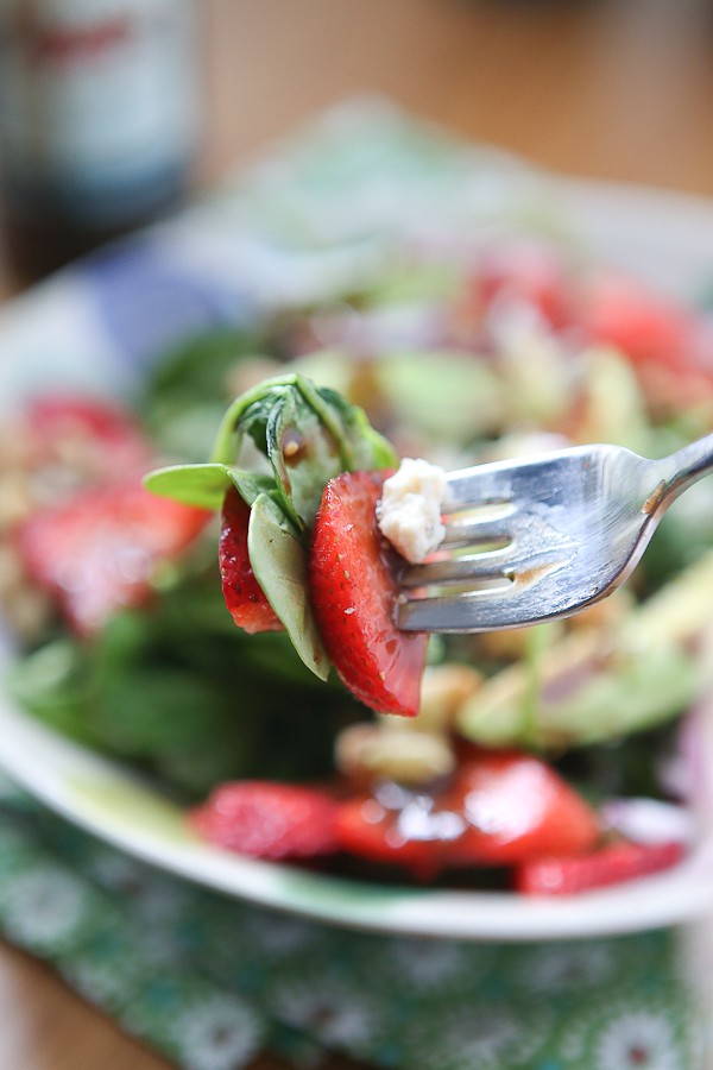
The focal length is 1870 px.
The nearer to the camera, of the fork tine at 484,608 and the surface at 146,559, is the fork tine at 484,608.
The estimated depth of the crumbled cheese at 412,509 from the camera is 259 mm.
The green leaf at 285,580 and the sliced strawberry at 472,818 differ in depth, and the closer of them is the green leaf.
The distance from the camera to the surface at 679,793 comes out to 355 mm.
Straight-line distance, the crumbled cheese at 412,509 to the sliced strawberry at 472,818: 90 mm.
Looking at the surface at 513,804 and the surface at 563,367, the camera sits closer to the surface at 513,804.
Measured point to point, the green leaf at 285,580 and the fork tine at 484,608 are 32 mm apart.
